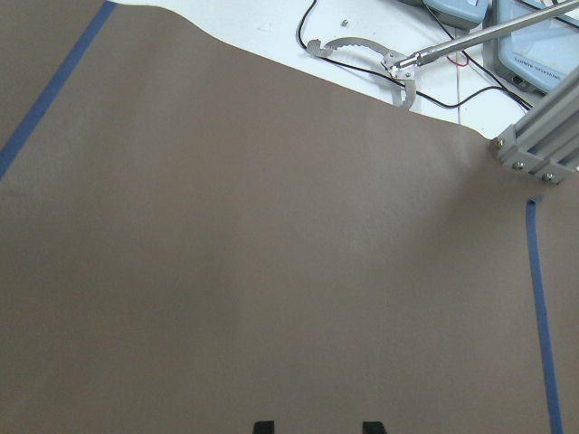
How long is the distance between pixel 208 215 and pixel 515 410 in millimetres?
247

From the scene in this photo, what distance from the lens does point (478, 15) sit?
65.6cm

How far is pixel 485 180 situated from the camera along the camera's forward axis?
379 mm

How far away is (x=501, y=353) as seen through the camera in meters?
0.30

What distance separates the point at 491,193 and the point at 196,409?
0.982 ft

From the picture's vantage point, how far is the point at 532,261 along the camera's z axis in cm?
35.0

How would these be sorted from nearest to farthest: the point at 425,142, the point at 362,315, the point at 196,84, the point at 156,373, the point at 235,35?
the point at 156,373 < the point at 362,315 < the point at 196,84 < the point at 425,142 < the point at 235,35

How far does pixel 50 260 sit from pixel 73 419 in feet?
0.30

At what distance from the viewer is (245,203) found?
0.991 feet

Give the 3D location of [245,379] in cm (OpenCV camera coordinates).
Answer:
(-2.6, 9.4, 24.6)

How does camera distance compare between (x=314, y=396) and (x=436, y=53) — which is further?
(x=436, y=53)

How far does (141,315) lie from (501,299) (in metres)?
0.26

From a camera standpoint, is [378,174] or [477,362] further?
[378,174]

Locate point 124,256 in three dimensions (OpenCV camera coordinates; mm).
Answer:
(-103, 23, 261)

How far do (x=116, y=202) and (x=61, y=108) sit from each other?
0.09 meters

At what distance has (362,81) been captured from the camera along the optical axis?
55.9 centimetres

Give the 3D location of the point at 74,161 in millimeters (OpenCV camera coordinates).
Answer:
(-144, -39, 281)

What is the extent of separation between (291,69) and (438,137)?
0.15 metres

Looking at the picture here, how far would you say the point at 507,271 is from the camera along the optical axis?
0.34 m

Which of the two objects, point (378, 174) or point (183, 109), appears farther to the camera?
point (378, 174)

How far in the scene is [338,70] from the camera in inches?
21.91

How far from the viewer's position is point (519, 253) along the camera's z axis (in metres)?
0.35

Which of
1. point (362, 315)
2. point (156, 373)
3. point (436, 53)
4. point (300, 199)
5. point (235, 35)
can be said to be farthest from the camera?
point (436, 53)
